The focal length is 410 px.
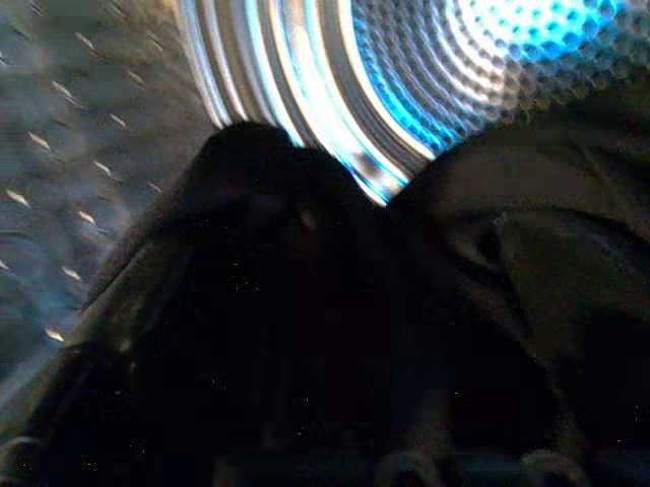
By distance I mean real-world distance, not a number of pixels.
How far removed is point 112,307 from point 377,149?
37.1 centimetres

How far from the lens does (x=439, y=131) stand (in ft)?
1.27

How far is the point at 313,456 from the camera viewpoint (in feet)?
0.18

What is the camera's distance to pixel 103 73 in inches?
11.36

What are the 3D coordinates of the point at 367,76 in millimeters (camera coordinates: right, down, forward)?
(41, -157, 398)

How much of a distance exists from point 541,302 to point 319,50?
36.6 centimetres

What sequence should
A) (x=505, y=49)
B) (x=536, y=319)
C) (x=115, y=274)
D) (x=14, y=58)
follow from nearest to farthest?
1. (x=115, y=274)
2. (x=536, y=319)
3. (x=14, y=58)
4. (x=505, y=49)

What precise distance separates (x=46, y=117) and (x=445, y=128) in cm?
31.6

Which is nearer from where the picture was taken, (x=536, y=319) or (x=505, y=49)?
(x=536, y=319)

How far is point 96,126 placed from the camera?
0.918ft

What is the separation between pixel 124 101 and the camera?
301 millimetres

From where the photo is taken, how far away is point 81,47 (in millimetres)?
272

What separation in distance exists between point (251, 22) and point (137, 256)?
381 mm

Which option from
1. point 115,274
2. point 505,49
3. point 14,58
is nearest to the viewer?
point 115,274

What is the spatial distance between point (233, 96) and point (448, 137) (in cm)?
21.2

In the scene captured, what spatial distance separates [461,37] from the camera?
35.3 centimetres

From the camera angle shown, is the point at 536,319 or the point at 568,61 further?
the point at 568,61

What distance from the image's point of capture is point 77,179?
257 mm

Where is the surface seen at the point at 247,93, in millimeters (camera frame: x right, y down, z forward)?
(-77, -143, 405)

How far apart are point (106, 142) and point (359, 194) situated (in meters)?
0.24

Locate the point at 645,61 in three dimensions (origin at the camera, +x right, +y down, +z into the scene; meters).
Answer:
(0.225, -0.124, 0.287)

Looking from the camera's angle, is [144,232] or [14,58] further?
[14,58]

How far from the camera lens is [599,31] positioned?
0.983 ft
